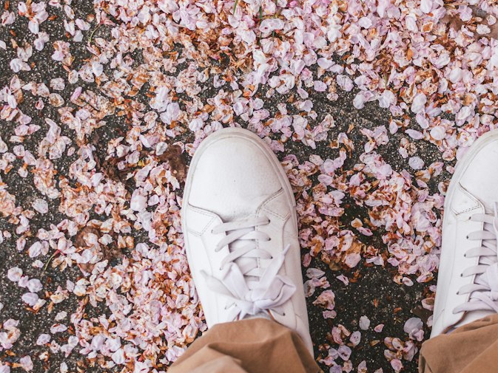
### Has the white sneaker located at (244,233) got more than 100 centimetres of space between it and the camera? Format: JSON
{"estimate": false}

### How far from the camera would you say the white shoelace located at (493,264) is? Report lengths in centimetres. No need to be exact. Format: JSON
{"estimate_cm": 75}

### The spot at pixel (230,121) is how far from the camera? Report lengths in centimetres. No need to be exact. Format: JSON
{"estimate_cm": 79}

